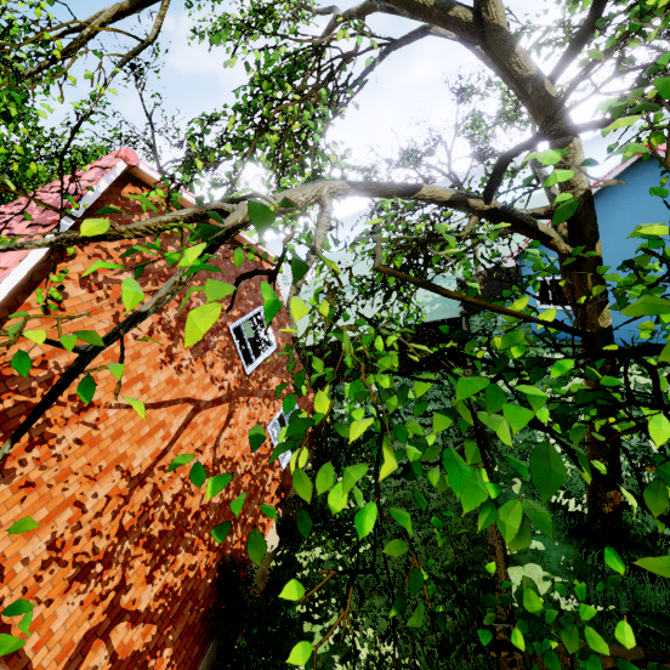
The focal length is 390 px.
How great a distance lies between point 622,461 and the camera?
9664 mm

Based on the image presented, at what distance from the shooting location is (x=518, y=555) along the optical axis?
27.5 ft

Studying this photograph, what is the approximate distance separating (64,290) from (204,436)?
3.98 m

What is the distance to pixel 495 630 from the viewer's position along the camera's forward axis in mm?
4689

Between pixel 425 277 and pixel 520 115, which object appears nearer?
pixel 425 277

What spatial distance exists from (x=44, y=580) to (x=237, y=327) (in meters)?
6.58

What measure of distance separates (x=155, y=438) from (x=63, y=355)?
2.24 meters

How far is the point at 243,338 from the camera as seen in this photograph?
10699mm

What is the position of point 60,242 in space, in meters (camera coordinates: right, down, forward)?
(-2.05, -0.69, 2.83)

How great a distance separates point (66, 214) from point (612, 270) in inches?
649

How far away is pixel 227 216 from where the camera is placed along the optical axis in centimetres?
333

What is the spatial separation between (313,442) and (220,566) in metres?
5.32

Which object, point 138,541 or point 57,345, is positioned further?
point 138,541

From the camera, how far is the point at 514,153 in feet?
14.1

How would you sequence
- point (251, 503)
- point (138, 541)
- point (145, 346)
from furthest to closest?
point (251, 503), point (145, 346), point (138, 541)

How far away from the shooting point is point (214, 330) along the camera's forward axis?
30.5ft

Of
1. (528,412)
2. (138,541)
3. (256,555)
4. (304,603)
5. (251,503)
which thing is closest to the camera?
(528,412)

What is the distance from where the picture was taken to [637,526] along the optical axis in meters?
8.39

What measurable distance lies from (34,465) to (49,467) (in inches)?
7.9

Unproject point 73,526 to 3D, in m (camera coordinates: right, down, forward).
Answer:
(-3.74, 2.72, 5.50)

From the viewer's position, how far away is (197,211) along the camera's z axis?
3212 millimetres

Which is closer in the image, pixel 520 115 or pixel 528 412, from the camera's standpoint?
pixel 528 412

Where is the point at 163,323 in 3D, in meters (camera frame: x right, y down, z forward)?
(-3.50, -0.24, 7.81)
